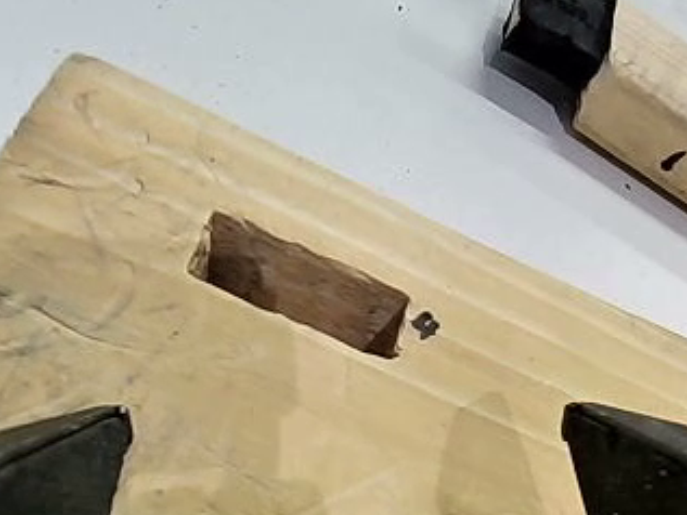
Range to point (488,353)? 0.127 metres, roughly.
Please compare point (167,494) and point (657,61) and say which is nearer to the camera. Pretty sure it's point (167,494).
I'd like the distance from the camera to point (74,500). Maybe 0.075 metres.
which is deeper point (675,317) or point (300,509) Probably point (675,317).
